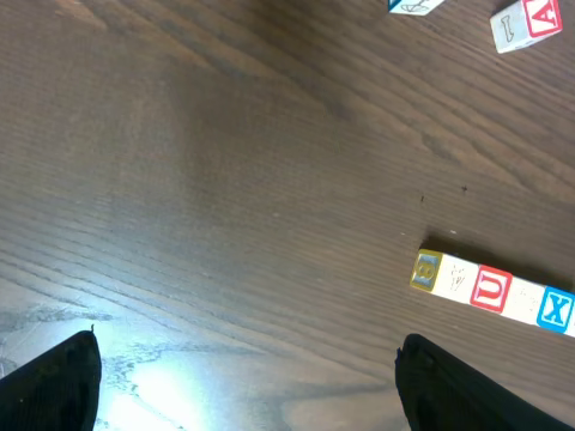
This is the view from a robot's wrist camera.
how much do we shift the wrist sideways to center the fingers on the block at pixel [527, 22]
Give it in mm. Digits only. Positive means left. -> -201
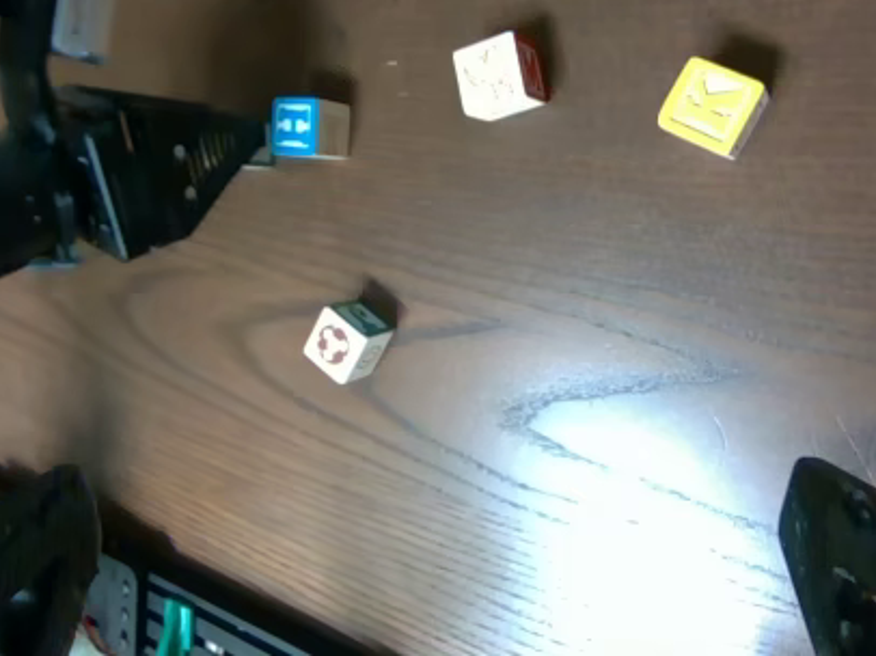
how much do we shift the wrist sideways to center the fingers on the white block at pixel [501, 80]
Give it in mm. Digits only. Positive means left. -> -32
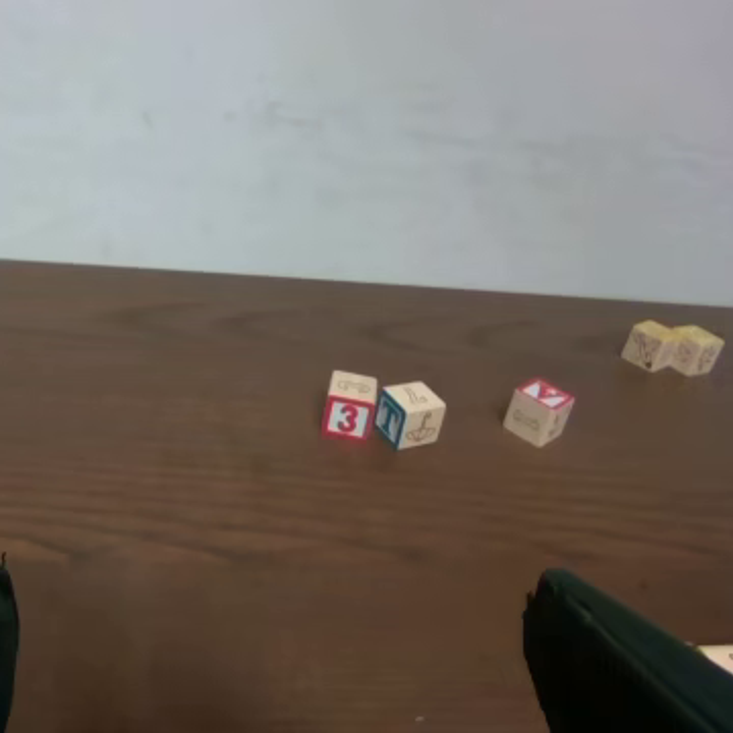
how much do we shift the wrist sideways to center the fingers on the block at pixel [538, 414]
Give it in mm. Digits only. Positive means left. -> -171
